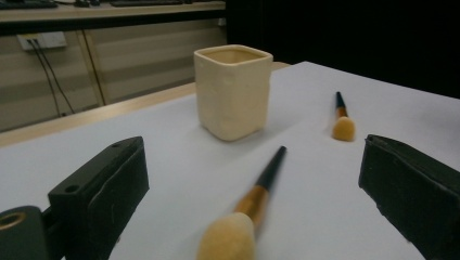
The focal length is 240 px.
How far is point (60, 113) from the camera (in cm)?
124.4
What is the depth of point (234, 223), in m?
0.171
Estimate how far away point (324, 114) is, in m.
0.396
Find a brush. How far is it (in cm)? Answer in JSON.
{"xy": [227, 244], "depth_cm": 15.6}
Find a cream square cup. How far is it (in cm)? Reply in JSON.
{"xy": [232, 66], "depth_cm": 25.9}
